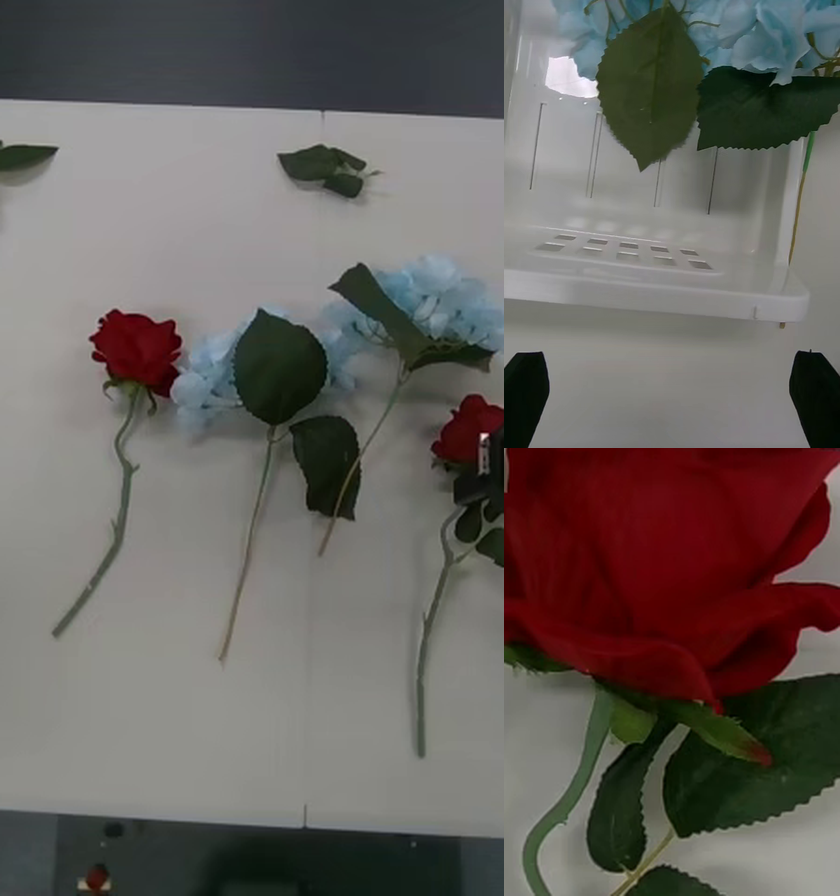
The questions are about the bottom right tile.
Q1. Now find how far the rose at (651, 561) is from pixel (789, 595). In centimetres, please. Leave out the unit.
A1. 2.8

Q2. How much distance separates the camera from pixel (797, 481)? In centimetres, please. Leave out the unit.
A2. 13.9

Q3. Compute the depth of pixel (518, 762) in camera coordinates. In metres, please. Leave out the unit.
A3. 0.207

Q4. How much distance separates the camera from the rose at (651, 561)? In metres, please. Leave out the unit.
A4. 0.131

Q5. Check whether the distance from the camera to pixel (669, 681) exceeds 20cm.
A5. No.

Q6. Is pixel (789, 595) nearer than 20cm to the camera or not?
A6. Yes.

